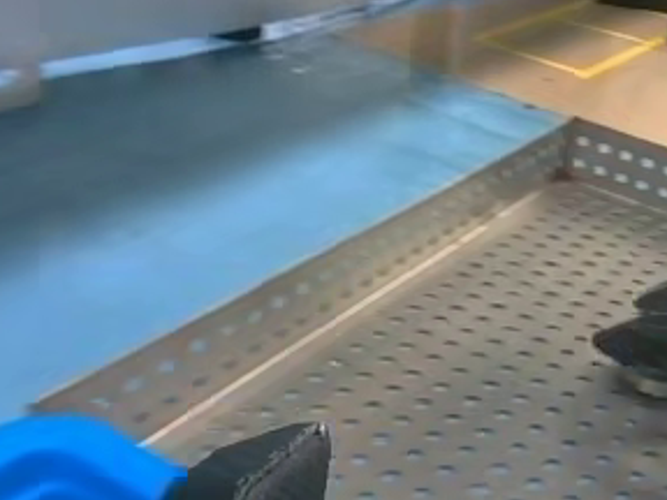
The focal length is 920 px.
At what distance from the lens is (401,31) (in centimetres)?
82.3

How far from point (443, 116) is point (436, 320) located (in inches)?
10.58

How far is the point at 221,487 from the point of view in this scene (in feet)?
0.279

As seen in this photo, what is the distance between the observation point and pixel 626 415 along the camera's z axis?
0.357m

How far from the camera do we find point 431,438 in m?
0.342

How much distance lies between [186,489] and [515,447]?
0.271 meters

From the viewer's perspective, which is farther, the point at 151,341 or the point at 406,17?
the point at 406,17

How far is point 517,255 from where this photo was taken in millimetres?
480

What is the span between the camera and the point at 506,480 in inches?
12.61

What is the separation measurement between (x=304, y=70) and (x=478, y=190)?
0.259 meters

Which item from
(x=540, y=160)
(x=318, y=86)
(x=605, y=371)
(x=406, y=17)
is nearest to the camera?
(x=605, y=371)

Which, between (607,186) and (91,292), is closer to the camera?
(91,292)

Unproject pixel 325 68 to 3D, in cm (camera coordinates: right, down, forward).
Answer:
(-0.3, -13.7, 72.1)

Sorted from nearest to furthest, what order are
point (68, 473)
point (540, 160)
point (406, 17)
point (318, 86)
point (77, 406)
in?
point (68, 473) → point (77, 406) → point (540, 160) → point (318, 86) → point (406, 17)

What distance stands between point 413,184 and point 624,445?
0.824 ft

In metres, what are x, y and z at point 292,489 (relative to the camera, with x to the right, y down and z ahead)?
(-0.004, 0.025, 0.095)

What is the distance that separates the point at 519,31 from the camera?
2.817ft

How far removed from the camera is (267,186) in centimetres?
53.5

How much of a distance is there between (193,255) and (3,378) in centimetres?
12.0

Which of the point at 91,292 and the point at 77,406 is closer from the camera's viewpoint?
the point at 77,406

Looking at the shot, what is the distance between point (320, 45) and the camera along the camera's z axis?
772mm

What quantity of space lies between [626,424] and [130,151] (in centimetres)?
33.9

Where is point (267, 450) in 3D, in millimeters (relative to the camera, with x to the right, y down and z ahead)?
(-7, 21, 94)
